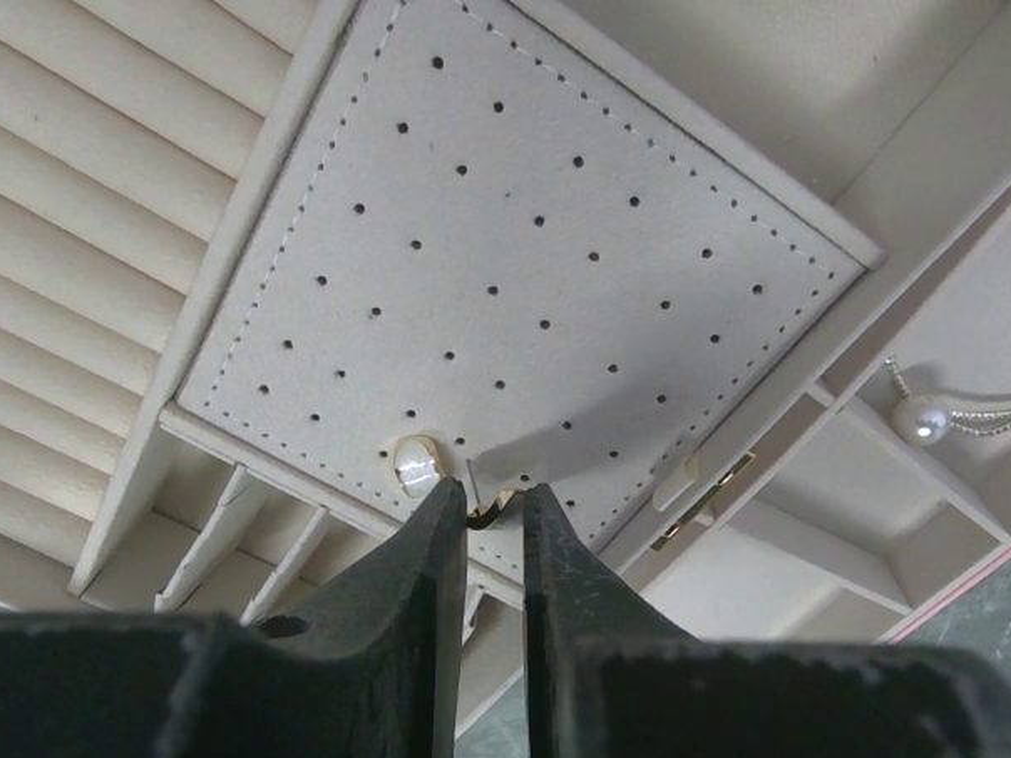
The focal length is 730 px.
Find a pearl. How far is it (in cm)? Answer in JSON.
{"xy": [919, 417], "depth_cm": 20.7}
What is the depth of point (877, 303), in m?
0.123
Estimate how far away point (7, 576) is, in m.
0.170
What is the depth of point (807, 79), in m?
0.143
